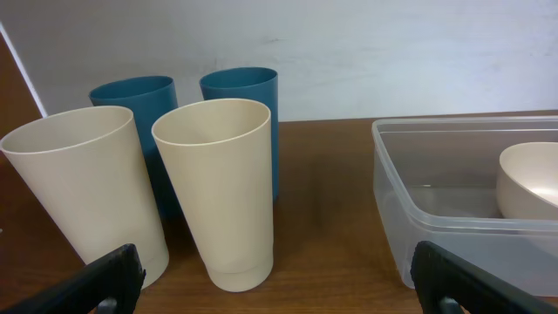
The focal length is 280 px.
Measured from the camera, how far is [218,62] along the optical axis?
1.884 feet

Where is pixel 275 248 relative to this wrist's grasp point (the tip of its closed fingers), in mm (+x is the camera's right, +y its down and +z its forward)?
(-4, 68, 224)

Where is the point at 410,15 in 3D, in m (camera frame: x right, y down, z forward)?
(0.243, -0.265, 0.523)

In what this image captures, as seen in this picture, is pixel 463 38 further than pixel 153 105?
Yes

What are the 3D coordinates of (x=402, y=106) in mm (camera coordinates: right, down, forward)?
(265, -110, 611)

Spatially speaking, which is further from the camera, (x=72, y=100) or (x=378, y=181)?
(x=72, y=100)

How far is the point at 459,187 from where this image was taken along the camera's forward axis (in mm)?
386

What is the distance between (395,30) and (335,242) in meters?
0.430

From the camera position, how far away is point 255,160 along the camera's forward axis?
7.94 inches

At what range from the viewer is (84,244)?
233 millimetres

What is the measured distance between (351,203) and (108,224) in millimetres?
278

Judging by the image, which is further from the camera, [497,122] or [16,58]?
[16,58]

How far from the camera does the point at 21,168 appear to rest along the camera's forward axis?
192 mm

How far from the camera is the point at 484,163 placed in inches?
14.45

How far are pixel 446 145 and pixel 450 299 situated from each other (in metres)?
0.329

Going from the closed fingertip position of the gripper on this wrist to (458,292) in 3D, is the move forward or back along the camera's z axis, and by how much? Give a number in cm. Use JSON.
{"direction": "back", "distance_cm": 2.3}

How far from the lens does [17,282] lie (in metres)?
0.300

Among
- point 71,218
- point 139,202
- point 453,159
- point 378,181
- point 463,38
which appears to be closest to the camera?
point 71,218

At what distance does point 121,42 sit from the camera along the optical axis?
558mm

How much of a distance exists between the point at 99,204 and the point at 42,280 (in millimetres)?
172

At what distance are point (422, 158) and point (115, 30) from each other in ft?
1.947

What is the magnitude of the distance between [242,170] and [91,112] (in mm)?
167

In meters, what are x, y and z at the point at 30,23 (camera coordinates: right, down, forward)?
(-0.485, -0.262, 0.545)

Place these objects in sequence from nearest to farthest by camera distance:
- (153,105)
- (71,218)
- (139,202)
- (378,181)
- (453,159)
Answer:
(71,218) → (139,202) → (153,105) → (378,181) → (453,159)

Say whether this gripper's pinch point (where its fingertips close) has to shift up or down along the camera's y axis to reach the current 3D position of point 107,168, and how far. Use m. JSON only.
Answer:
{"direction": "up", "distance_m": 0.026}

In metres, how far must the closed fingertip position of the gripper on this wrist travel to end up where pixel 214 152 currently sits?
0.102

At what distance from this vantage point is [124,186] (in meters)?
0.226
